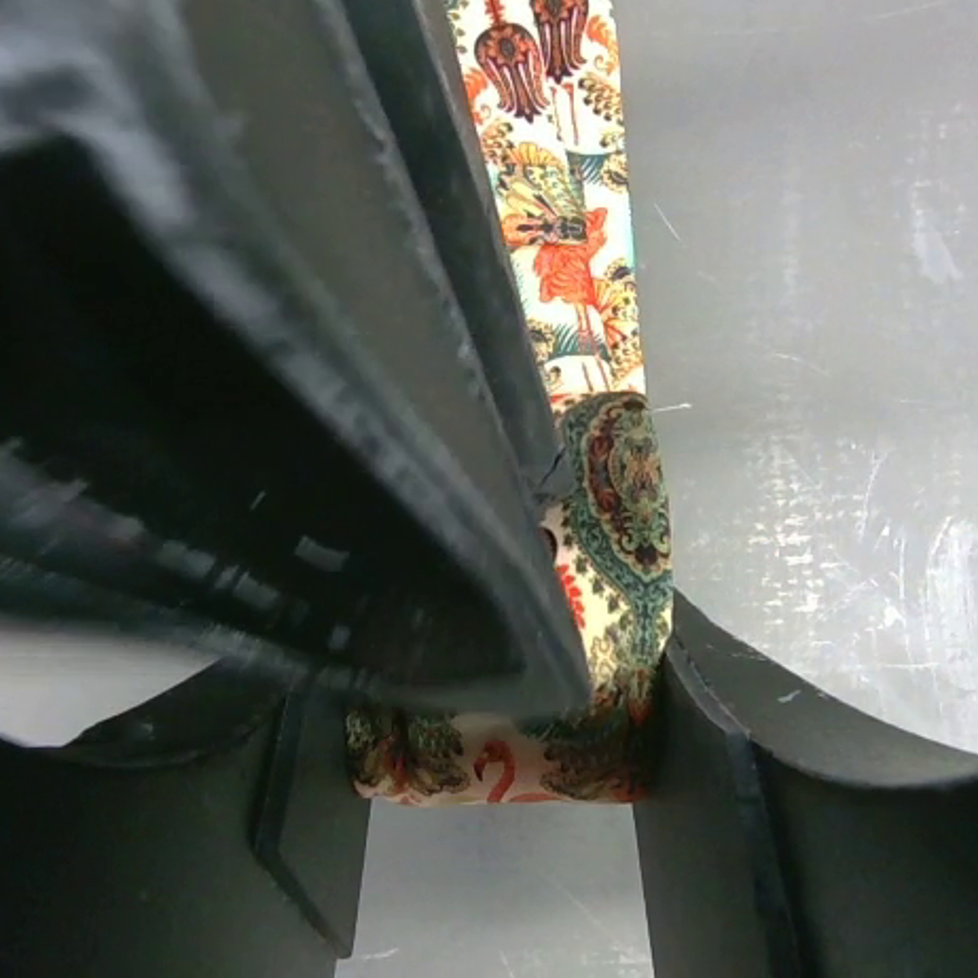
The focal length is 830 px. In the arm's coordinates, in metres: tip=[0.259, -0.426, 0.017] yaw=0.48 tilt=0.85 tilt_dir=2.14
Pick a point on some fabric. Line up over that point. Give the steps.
Fabric: pixel (534, 24)
Spot straight below the gripper: (503, 574)
Offset right in the picture ≈ 0.007 m
Offset up in the picture ≈ 0.096 m
Picture right, in the arm's axes = (cos(yaw), sin(yaw)) = (cos(0.48), sin(0.48)) = (0.887, 0.462)
Picture up, in the arm's axes = (-sin(yaw), cos(yaw)) = (-0.462, 0.887)
Move = offset right × picture right + offset up × picture up = 0.007 × (0.887, 0.462) + 0.096 × (-0.462, 0.887) = (-0.038, 0.088) m
Goal = tip + move = (0.259, -0.426) + (-0.038, 0.088) = (0.221, -0.338) m
Distance to move = √((-0.038)² + 0.088²) = 0.096 m
Lined up before moving (within 0.02 m)? 0.096 ≥ 0.02, so no
